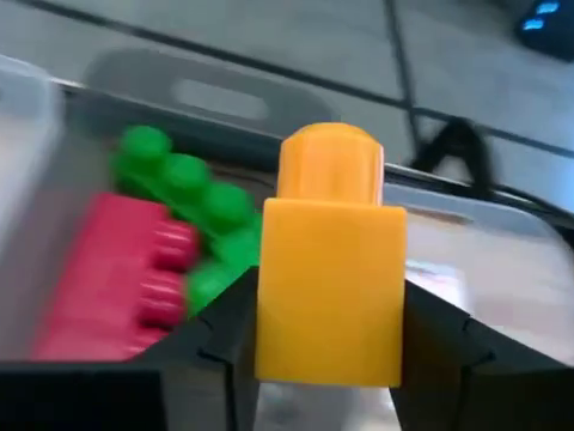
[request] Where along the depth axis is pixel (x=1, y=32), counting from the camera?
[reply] 147.9 cm
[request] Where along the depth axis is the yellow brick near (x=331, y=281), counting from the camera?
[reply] 8.5 cm
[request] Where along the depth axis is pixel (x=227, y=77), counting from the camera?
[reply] 23.7 cm
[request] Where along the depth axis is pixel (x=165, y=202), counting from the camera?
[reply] 22.6 cm
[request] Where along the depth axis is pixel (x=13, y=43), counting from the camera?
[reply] 146.9 cm
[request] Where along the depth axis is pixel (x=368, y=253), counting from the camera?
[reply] 8.6 cm
